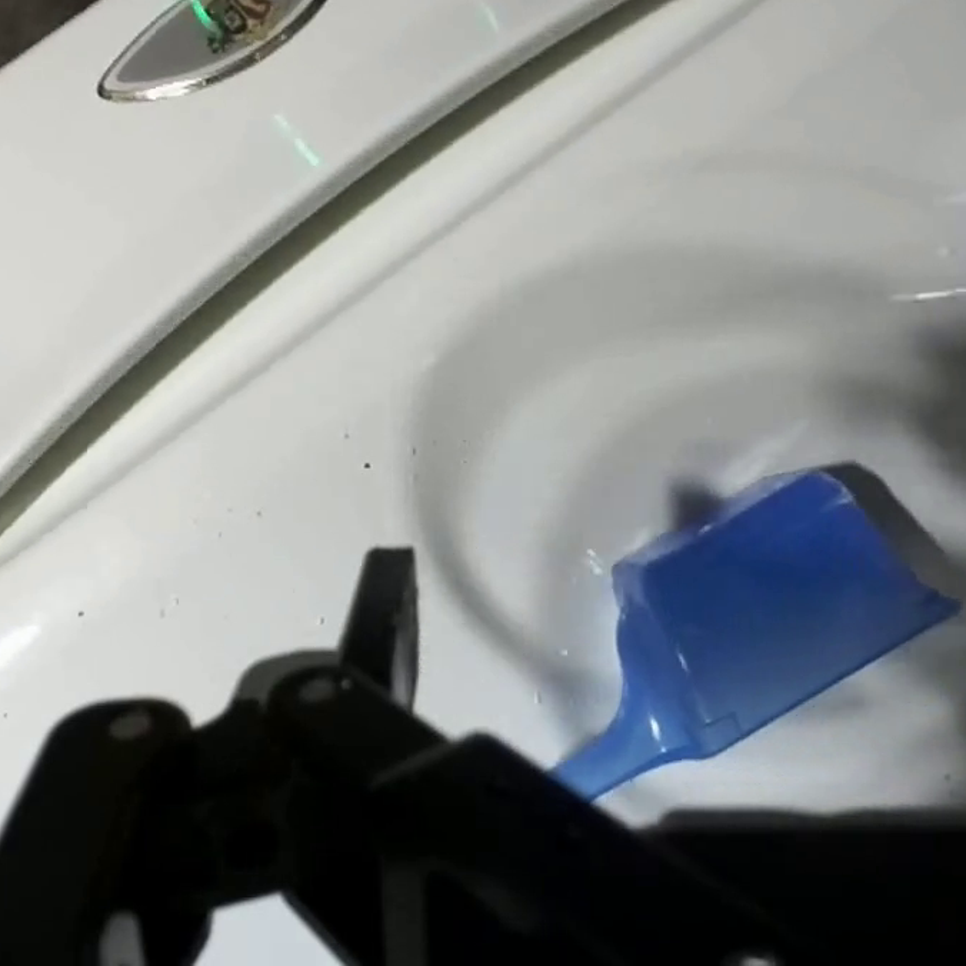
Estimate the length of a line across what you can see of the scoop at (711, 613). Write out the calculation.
Real span ≈ 5.2 cm
Edges: (665, 534), (773, 717)
Span in pixels = √((773 − 665)² + (717 − 534)²) = 212 px
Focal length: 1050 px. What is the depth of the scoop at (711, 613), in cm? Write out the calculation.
Distance from the camera = focal length × real span ÷ span in pixels = 1050 × 5.2 ÷ 212 = 25.8 cm
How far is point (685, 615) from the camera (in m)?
0.256
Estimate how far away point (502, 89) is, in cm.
32.1
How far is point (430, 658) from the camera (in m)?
0.292
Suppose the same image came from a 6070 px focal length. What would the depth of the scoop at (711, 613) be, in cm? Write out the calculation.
Distance from the camera = focal length × real span ÷ span in pixels = 6070 × 5.2 ÷ 212 = 148.9 cm
